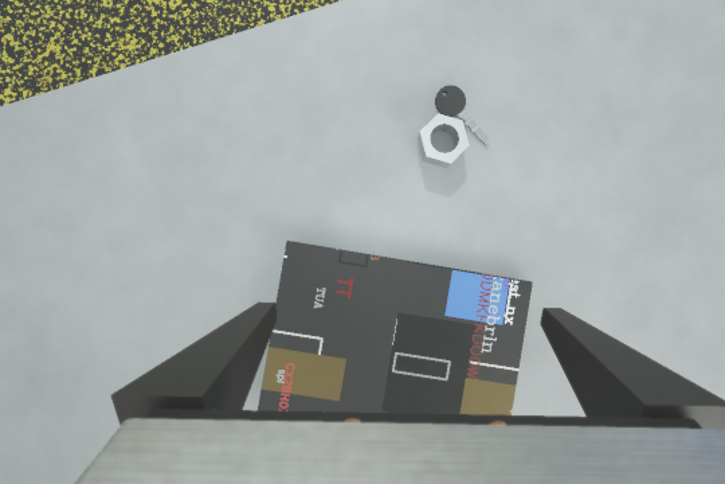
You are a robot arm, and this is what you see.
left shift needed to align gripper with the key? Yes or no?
no

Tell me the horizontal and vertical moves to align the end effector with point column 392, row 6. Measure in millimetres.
left: 6, up: 145

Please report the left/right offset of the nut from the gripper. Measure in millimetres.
right: 36

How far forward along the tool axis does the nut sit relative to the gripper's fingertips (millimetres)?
156

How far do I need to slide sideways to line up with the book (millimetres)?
left: 5

